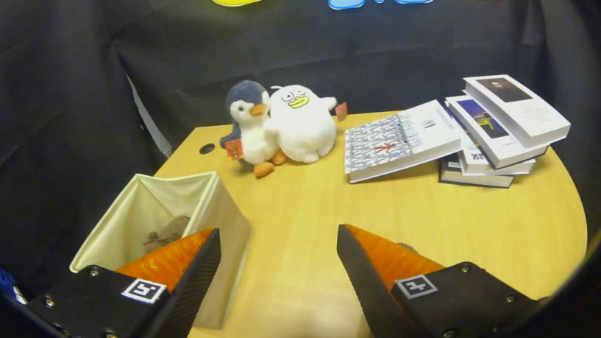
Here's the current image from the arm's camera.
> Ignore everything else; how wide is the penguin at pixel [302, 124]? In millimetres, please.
155 mm
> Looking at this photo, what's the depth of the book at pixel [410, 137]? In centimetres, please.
44.1 cm
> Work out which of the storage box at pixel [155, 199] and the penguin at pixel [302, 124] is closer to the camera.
the storage box
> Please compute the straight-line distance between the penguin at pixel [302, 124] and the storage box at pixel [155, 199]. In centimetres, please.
36.0 cm
